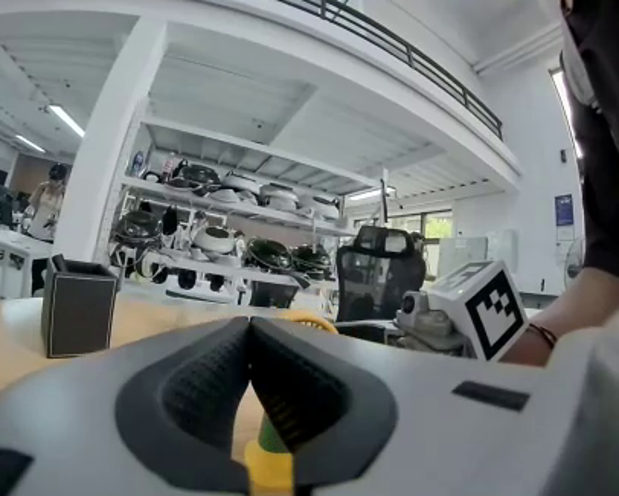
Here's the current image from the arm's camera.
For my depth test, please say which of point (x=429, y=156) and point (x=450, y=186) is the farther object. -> point (x=450, y=186)
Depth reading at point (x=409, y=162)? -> about 3.34 meters
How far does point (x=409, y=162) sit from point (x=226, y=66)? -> about 2.86 meters
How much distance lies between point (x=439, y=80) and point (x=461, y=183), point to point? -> about 2.26 meters
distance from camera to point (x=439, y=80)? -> about 2.62 meters
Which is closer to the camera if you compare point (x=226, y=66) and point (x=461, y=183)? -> point (x=226, y=66)
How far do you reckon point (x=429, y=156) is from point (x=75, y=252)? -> about 3.90 meters
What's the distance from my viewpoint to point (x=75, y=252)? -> about 0.84 meters
